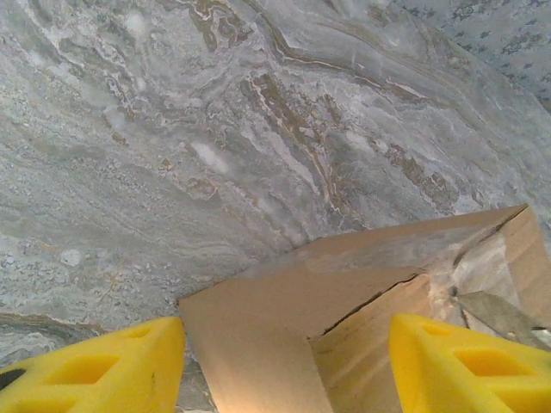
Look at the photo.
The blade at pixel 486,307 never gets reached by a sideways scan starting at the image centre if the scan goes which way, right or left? Left
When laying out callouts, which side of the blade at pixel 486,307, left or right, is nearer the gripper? Left
